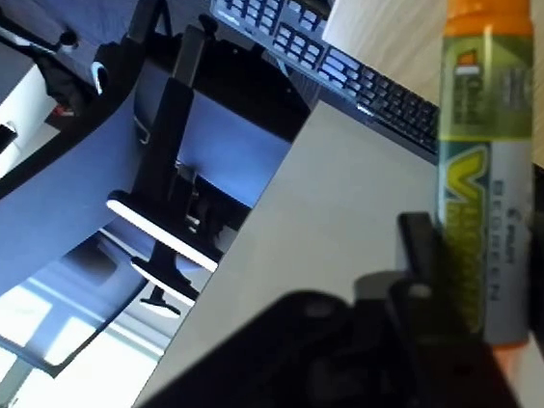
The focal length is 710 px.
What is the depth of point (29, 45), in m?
2.739
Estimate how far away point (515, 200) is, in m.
0.153
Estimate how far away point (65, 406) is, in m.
3.350
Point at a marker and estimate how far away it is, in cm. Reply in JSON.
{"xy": [484, 210], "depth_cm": 15.2}
